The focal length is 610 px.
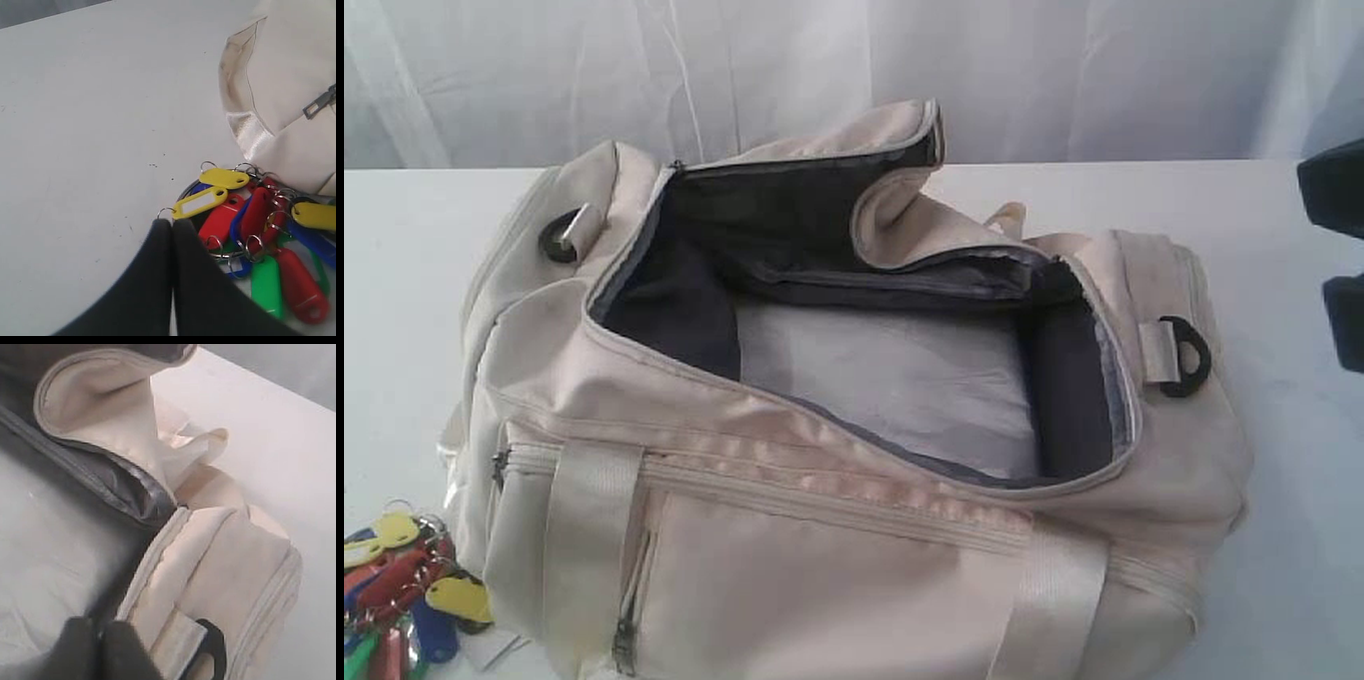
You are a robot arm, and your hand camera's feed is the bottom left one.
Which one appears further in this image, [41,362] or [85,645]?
[41,362]

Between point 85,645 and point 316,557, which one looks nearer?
point 85,645

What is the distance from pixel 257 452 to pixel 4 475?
1.000 feet

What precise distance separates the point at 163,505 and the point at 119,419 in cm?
9.0

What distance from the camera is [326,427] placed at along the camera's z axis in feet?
2.37

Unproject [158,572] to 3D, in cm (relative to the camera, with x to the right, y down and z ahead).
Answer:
(-0.5, 3.3, 33.4)

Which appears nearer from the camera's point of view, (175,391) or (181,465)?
(181,465)

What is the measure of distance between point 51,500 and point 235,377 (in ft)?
1.17

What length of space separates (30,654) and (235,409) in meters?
0.41

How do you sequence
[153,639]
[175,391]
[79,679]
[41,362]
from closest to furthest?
[79,679] < [153,639] < [41,362] < [175,391]

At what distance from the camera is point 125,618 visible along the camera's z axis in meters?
0.32

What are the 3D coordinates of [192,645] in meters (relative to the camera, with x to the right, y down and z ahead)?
(0.013, 0.073, 0.337)

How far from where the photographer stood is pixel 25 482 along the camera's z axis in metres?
0.46

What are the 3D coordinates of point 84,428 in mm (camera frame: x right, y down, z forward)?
(-63, -63, 450)

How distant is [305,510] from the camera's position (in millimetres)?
634

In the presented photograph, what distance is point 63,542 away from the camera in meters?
0.44

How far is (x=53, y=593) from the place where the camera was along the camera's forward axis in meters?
0.41

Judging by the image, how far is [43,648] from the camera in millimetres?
387

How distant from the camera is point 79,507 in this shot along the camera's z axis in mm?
462

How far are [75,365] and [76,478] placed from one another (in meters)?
0.09

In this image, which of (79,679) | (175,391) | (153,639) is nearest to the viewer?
(79,679)

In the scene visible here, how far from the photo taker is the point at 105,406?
1.631ft

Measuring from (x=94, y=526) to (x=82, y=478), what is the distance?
0.04 metres
